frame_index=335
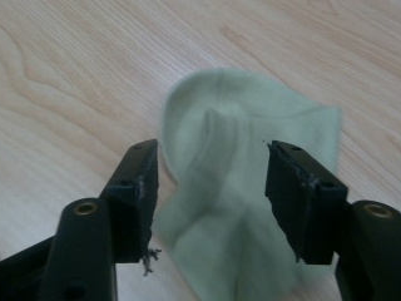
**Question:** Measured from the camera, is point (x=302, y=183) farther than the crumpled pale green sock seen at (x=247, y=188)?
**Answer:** No

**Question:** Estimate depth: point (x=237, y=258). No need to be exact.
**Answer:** About 12 cm

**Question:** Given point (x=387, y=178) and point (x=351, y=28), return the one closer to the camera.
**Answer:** Point (x=387, y=178)

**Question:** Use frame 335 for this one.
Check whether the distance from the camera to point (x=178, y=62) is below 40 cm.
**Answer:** Yes

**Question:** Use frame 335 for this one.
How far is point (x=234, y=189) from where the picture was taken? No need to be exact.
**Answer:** About 13 cm

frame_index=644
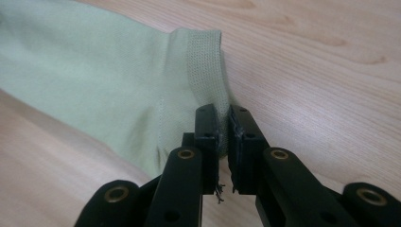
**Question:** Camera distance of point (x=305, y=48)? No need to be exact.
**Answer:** About 17 cm

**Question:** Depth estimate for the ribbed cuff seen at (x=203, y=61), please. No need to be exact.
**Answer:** About 12 cm

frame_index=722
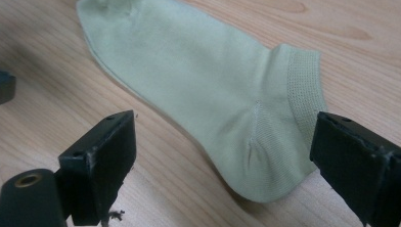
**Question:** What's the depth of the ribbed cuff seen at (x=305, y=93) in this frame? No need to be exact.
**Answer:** About 14 cm

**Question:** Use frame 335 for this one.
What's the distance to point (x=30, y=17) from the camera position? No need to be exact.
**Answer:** About 18 cm

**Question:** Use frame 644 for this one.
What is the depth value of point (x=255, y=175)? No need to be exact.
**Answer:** About 8 cm

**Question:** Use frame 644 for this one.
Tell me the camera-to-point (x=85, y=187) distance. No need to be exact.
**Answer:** About 16 cm

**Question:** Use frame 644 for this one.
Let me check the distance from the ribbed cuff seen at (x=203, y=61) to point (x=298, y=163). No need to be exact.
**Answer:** About 8 cm

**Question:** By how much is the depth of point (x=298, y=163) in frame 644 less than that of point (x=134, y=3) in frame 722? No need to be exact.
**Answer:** 11 cm

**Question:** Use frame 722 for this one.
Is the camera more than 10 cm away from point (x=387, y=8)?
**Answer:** Yes

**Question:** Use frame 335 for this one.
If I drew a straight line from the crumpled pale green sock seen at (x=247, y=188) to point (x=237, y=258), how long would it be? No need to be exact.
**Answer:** About 3 cm

